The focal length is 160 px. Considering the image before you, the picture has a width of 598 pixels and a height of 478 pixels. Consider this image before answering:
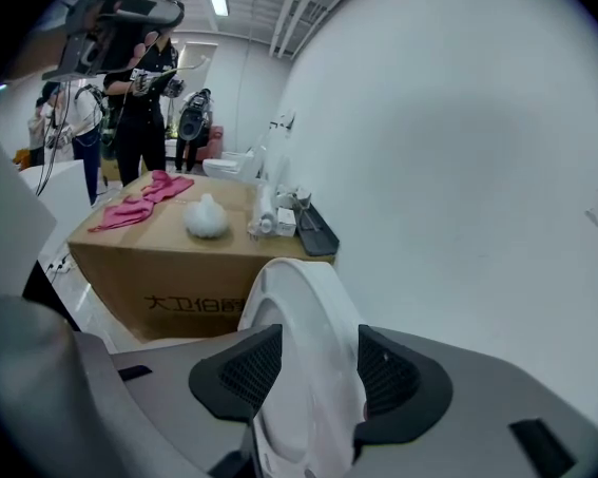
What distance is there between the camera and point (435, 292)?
19.6 centimetres

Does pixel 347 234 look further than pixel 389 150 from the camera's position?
Yes

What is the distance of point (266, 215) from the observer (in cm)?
51.1

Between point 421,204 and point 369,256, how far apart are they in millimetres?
164

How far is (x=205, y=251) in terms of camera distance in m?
0.36

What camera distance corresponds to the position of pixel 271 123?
2.24 m

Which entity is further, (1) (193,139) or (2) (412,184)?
(1) (193,139)

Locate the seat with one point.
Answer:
(304, 329)

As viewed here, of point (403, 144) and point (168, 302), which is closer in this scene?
point (403, 144)

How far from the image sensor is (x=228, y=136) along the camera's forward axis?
2872mm

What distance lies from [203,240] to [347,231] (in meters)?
0.40

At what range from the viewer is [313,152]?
74.6 cm

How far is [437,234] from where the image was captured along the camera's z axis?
20.7 centimetres

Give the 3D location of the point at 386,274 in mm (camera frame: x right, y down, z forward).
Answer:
(182, 74, 297)

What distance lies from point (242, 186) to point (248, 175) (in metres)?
0.45

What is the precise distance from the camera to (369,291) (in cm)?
33.4

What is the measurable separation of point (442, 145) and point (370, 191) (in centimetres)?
19.1

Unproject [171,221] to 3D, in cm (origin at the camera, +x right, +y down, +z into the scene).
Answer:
(-38.7, -5.9, 42.0)
